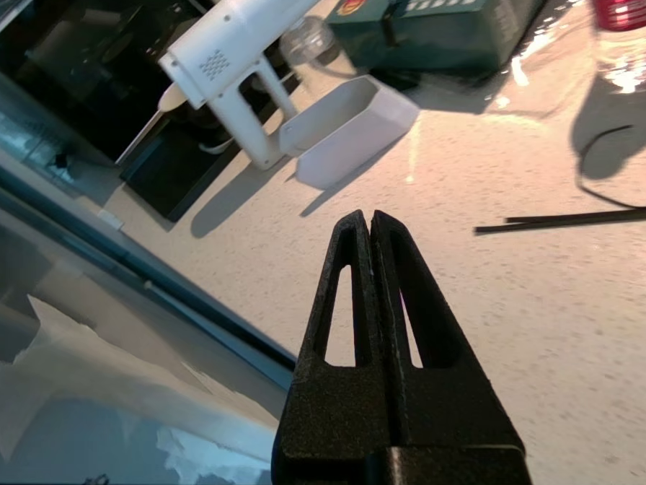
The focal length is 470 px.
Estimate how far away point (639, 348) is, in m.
0.305
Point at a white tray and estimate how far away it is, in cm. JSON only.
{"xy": [349, 126], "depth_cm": 51.7}
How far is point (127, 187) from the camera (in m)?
0.828
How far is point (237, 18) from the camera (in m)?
0.530
